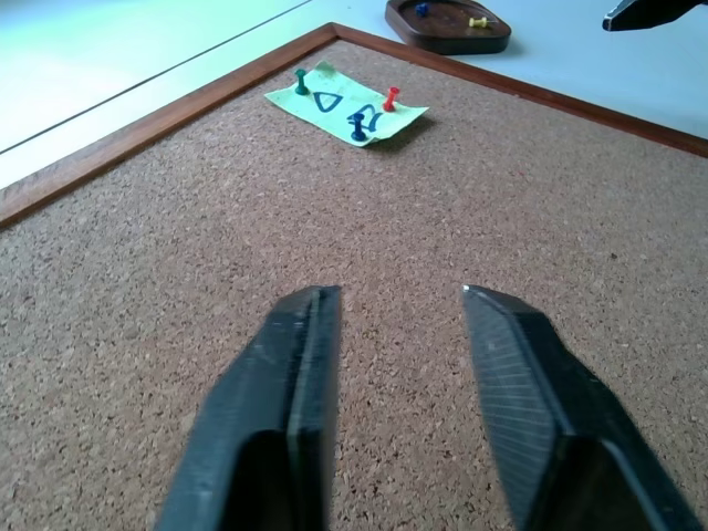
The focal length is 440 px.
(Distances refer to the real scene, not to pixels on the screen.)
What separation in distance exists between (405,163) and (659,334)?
131 millimetres

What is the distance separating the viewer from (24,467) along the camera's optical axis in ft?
0.366

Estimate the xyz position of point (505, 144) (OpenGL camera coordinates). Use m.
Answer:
(0.083, 0.068, -0.236)

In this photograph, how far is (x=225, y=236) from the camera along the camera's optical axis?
173mm

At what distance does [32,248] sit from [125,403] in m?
0.079

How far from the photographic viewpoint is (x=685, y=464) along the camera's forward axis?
12.8 cm

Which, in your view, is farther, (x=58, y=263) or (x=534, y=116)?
(x=534, y=116)

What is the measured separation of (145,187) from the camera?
18.8 centimetres

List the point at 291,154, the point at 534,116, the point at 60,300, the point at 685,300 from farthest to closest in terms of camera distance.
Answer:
the point at 534,116 → the point at 291,154 → the point at 685,300 → the point at 60,300

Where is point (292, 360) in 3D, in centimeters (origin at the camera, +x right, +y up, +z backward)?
(-1.0, -1.5, -6.9)

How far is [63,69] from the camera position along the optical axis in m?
0.243

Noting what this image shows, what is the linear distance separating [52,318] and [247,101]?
6.15 inches

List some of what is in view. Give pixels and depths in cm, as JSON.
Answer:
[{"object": "tray", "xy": [448, 22], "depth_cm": 33.5}]

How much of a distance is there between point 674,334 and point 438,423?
0.102 m

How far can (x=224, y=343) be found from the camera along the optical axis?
141 mm

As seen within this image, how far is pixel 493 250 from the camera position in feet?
0.594

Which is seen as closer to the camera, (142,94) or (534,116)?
(142,94)

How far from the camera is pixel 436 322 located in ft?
0.505
